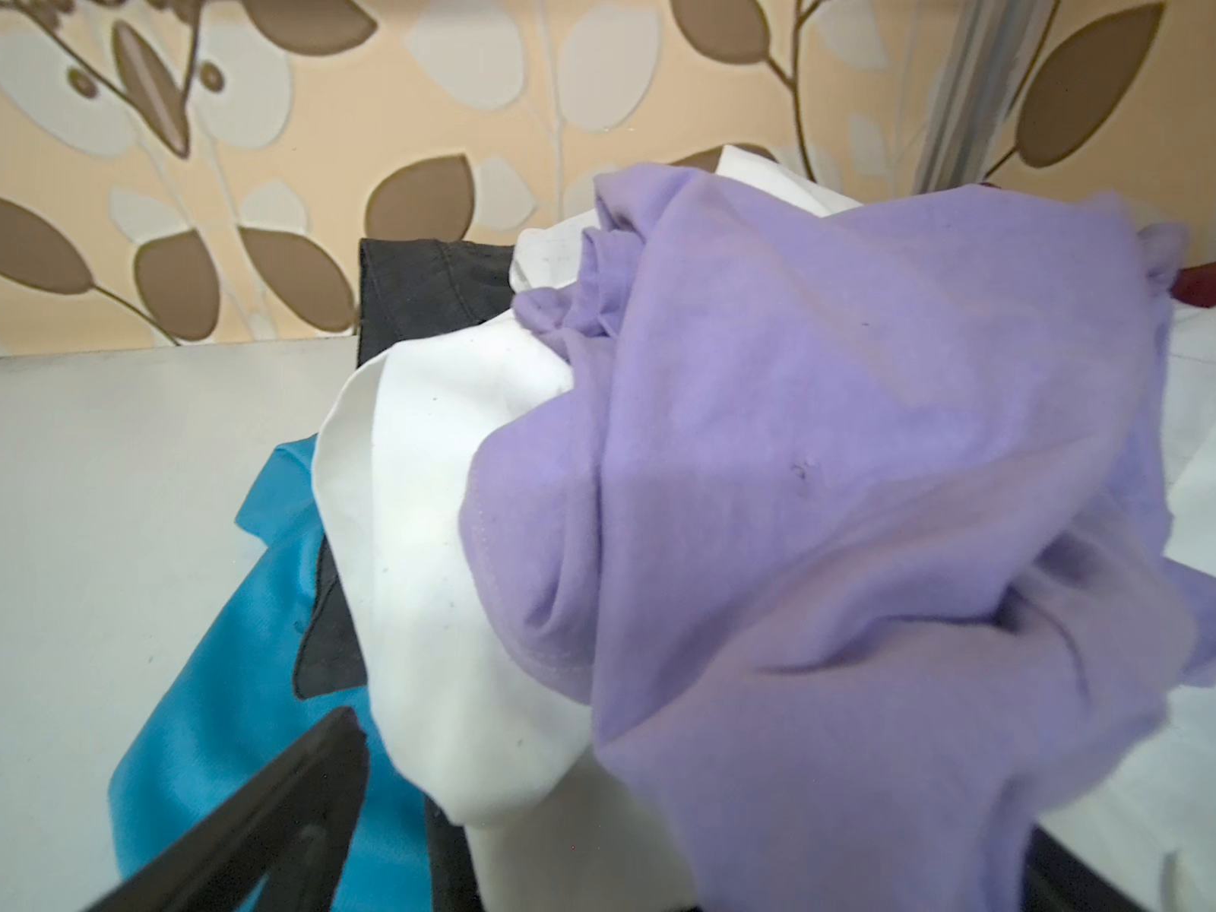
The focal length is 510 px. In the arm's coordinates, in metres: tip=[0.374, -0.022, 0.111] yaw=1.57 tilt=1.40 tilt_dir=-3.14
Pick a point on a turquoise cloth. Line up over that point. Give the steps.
Turquoise cloth: pixel (228, 717)
Going straight down, the gripper lands at: (615, 908)
Offset right in the image ≈ -0.145 m
Offset up in the image ≈ 0.053 m
Image right, in the arm's axes = (cos(yaw), sin(yaw)) = (cos(1.57), sin(1.57)) = (0.001, 1.000)
Image up, in the arm's axes = (-sin(yaw), cos(yaw)) = (-1.000, 0.001)
Move = offset right × image right + offset up × image up = -0.145 × (0.001, 1.000) + 0.053 × (-1.000, 0.001) = (-0.053, -0.145) m
Goal = tip + move = (0.374, -0.022) + (-0.053, -0.145) = (0.321, -0.167) m
Length of the move = √((-0.053)² + (-0.145)²) = 0.154 m
Lined up to begin with (within 0.02 m)? 0.154 ≥ 0.02, so no
